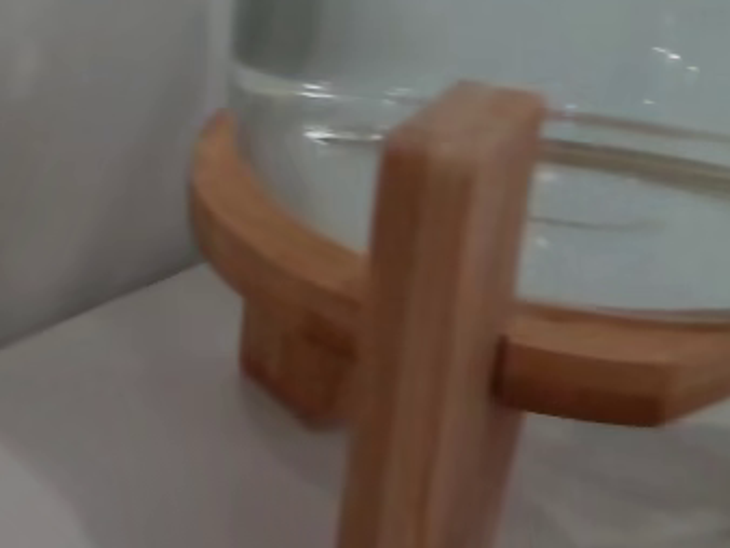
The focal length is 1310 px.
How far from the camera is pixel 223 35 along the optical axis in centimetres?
42.8

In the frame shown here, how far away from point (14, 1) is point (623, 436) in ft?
0.682

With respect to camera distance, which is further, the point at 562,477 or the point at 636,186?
the point at 562,477

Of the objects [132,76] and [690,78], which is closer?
[690,78]

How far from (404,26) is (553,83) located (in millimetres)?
26

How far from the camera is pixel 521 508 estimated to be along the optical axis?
345mm

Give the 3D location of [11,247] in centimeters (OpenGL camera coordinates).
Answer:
(-10.5, 0.8, -38.3)

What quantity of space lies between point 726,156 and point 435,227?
0.062 metres

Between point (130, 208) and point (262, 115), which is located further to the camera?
point (130, 208)

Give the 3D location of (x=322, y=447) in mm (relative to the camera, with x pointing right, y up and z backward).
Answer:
(-11, -47, -358)

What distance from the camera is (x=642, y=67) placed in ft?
0.689

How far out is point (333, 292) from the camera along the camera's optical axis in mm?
223

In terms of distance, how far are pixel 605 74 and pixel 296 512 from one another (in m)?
0.161

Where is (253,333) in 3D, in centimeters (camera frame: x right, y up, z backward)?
(-3.2, -1.7, -37.8)

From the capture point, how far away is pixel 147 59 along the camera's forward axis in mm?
403

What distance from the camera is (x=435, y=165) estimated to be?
0.576ft

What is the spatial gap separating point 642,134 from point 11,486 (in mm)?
188

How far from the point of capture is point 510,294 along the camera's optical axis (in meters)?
0.211

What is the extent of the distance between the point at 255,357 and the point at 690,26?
0.201 metres

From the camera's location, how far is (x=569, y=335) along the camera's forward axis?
213 millimetres

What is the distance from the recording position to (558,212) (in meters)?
0.220
